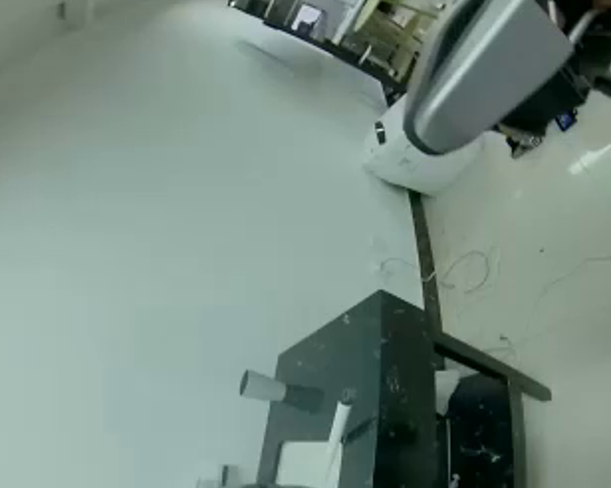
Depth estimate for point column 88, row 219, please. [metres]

approximately 1.069 metres

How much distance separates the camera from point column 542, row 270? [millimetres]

approximately 1353 millimetres

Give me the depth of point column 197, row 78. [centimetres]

approximately 205.5 centimetres

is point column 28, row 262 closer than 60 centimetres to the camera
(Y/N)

N

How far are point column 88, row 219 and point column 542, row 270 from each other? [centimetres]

approximately 208.8 centimetres

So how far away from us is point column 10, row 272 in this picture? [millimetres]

approximately 810 millimetres

